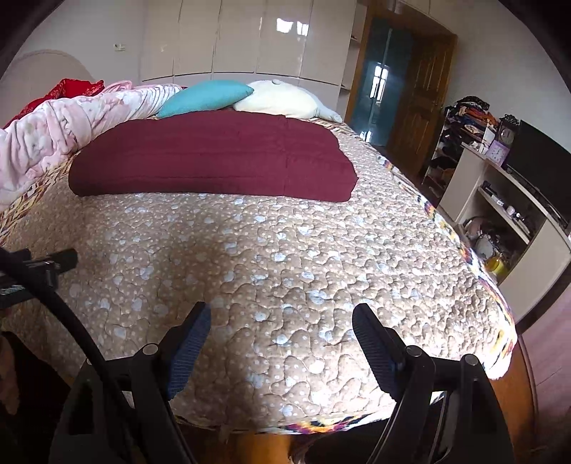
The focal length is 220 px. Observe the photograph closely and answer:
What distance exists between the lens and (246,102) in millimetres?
831

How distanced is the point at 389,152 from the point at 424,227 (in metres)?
3.16

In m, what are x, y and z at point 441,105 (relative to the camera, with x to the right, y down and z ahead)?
(1.772, -1.561, 1.579)

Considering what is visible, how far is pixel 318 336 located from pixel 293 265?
7.7 centimetres

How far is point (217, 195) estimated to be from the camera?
28.9 centimetres

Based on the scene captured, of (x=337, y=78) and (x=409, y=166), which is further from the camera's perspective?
(x=409, y=166)

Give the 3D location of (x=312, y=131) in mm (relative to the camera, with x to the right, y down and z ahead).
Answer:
(50, -185, 321)

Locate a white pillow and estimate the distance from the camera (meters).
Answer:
(282, 100), 0.833 meters

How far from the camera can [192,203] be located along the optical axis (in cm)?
27.4

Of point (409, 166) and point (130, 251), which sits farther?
point (409, 166)

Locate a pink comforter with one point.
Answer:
(54, 132)

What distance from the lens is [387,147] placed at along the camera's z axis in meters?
2.87

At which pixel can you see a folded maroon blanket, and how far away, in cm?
(214, 157), 25.9 cm

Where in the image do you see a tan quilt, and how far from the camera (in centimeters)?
(286, 257), 22.5 centimeters

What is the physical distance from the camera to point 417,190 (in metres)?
0.48

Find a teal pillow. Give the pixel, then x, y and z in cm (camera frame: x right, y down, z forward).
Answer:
[207, 96], at (-32.0, -63.9, 74.7)

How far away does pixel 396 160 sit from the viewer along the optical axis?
2.59 m

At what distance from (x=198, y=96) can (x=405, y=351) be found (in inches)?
40.81

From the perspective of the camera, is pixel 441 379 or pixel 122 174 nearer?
pixel 441 379

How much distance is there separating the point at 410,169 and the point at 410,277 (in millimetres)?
2745

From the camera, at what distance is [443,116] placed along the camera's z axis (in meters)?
1.59

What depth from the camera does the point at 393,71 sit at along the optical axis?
2126mm
